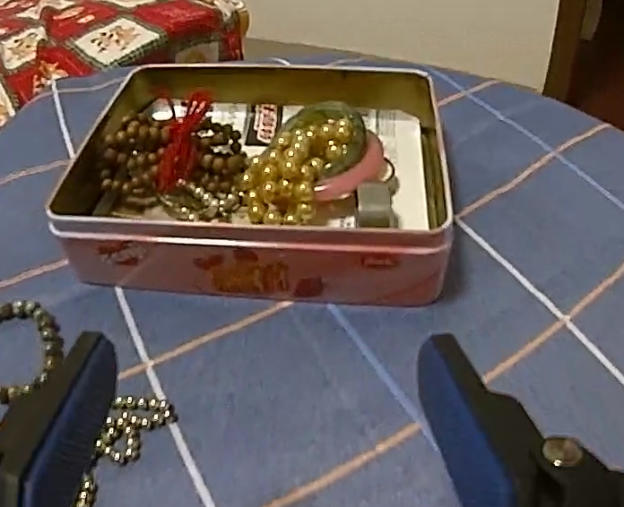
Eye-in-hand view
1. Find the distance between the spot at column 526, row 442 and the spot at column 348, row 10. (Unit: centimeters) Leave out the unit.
151.0
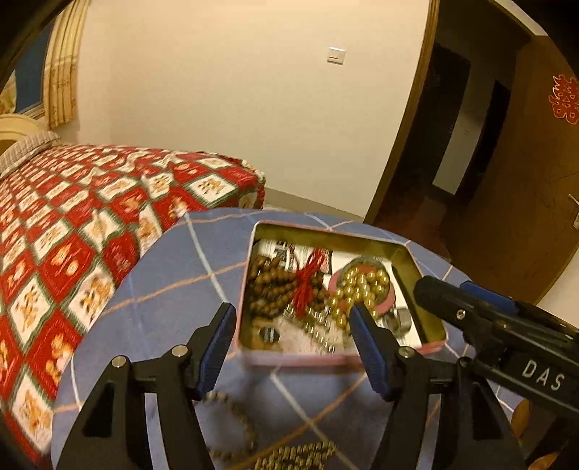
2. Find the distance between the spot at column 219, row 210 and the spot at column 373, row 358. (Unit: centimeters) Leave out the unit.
29.7
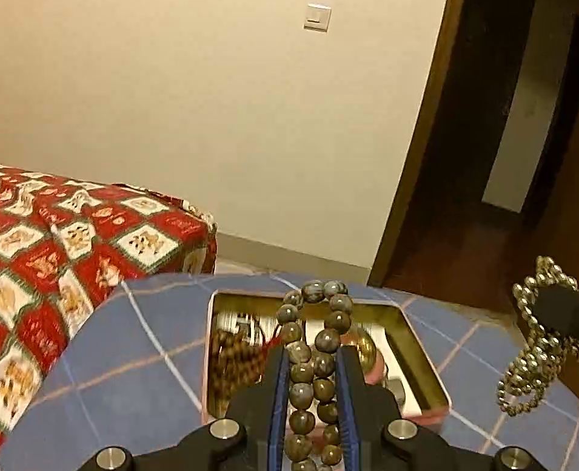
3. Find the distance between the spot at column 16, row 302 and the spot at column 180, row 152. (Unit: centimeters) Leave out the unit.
124.1
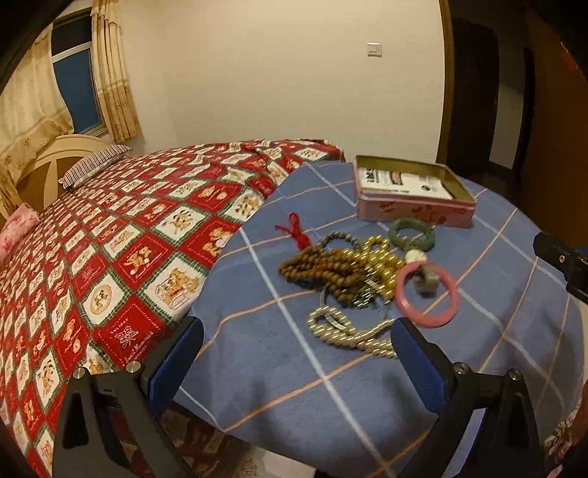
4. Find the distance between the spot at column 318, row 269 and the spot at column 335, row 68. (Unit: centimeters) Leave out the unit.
148.5
